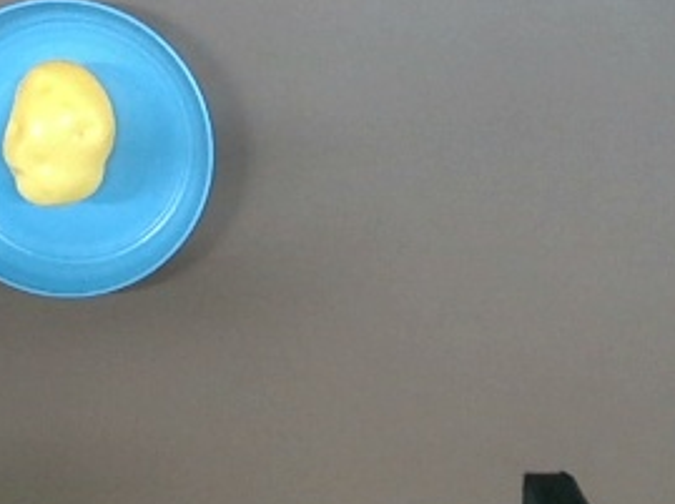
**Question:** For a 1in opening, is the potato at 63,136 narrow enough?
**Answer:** No.

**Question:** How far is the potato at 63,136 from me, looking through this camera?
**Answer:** 595mm.

